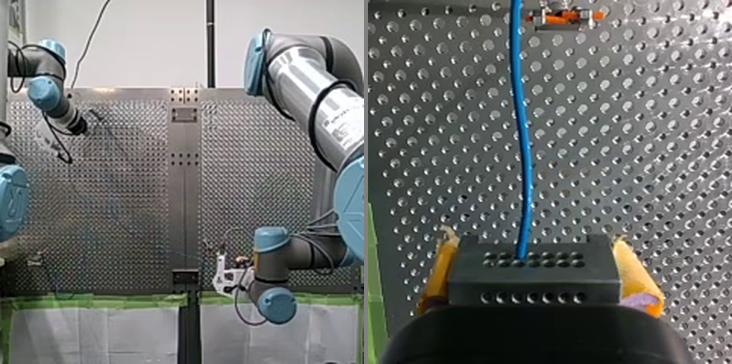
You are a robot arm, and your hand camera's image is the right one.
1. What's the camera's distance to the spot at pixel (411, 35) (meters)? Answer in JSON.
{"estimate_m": 0.390}
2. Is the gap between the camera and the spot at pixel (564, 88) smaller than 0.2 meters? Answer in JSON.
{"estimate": false}
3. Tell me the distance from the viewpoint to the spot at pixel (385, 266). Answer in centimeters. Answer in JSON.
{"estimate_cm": 46.6}
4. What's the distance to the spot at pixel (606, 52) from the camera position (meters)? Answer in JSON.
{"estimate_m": 0.399}
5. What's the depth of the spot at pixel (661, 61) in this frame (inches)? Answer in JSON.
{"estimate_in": 15.9}
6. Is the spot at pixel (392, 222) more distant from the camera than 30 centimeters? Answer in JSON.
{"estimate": true}
